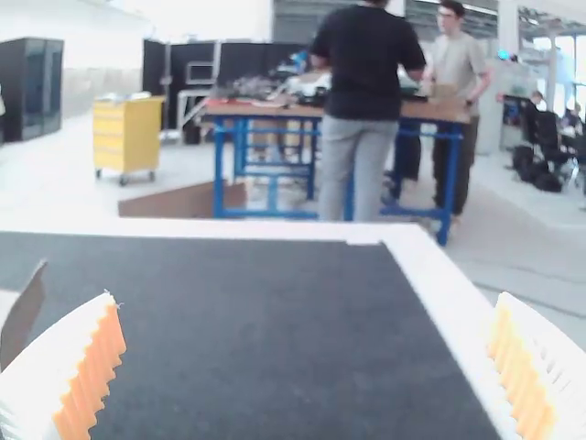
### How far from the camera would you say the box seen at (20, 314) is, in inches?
12.0

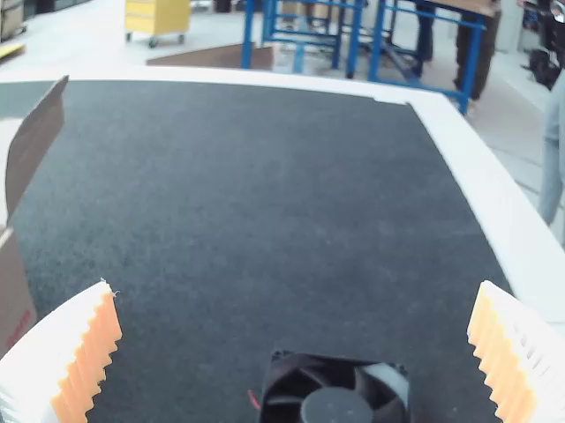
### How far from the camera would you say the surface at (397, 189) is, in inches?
23.8

